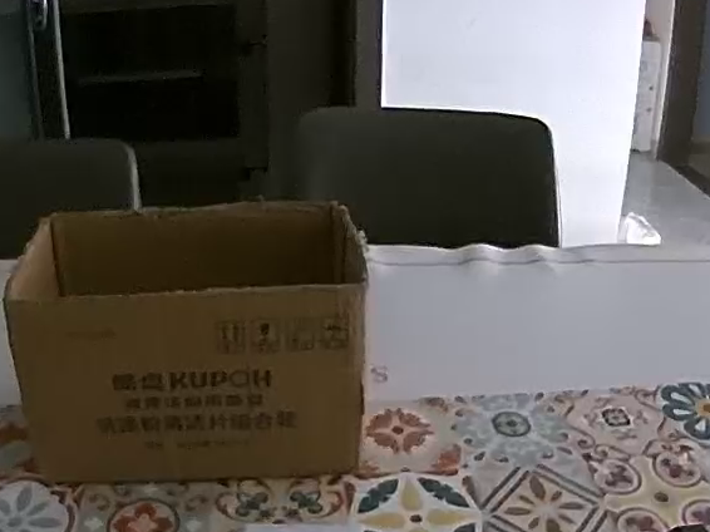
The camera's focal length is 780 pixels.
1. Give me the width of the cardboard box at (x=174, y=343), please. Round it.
0.23 m
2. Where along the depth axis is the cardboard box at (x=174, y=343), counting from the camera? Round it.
0.48 m
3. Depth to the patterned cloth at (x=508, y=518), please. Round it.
0.51 m
